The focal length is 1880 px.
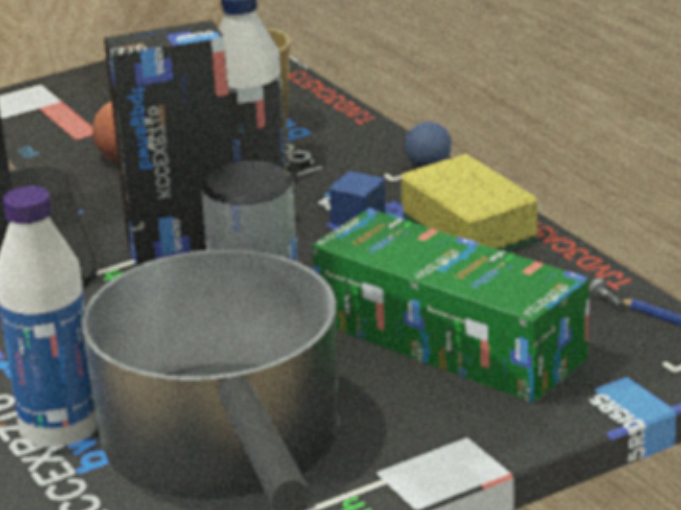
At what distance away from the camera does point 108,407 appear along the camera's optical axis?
1.233 meters

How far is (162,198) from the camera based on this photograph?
1488mm

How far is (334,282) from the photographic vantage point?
1389 millimetres

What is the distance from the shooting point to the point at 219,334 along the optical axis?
53.46 inches

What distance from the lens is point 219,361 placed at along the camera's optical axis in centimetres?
136.8

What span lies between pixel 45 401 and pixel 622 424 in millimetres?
392

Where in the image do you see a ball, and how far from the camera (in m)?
(428, 144), 1.615 m

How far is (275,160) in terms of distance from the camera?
1595 mm

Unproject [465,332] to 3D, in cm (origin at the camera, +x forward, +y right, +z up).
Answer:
(132.5, 8.7, -5.4)

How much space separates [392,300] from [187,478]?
223mm

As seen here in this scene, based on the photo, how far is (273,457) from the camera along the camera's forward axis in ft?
3.481

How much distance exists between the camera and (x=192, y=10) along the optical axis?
6.322ft

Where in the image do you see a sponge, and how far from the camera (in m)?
(470, 204), 1.492 m

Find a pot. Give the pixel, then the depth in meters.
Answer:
(215, 336), 1.359 meters

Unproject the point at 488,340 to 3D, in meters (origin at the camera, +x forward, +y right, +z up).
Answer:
(1.314, 0.102, -0.059)
